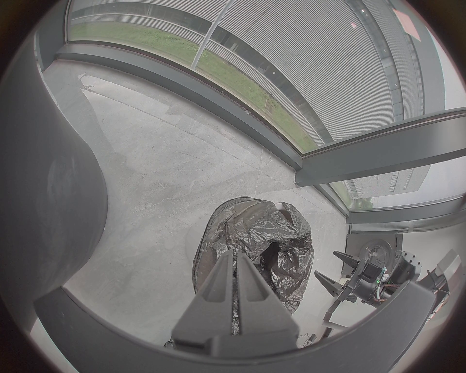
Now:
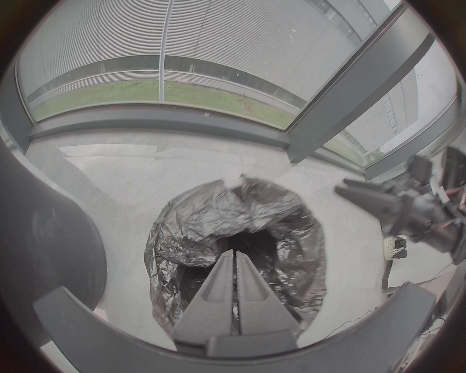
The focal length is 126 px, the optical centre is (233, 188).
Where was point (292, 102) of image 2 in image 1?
[321, 135]
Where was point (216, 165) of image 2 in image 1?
[238, 162]
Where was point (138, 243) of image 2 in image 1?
[147, 211]
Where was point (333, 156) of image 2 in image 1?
[329, 191]
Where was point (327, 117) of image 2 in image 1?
[343, 163]
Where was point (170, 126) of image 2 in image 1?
[212, 108]
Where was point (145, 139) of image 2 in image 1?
[183, 109]
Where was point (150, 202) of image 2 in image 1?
[170, 175]
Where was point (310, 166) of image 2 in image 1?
[309, 192]
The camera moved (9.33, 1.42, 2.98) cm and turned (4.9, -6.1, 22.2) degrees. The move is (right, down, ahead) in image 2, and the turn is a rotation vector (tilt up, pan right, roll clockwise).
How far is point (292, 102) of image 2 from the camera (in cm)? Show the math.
In image 1: (321, 135)
Lens distortion: too large to triangulate
Depth ≈ 44.1 cm
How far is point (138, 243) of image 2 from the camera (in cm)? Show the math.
In image 1: (147, 211)
Lens distortion: too large to triangulate
Depth ≈ 25.3 cm
